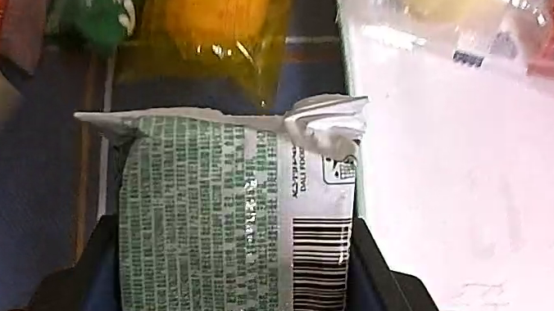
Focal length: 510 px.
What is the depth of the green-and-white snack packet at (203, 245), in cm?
10.8
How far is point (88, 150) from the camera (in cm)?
21.5
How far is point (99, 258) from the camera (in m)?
0.097
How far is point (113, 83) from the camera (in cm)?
22.2
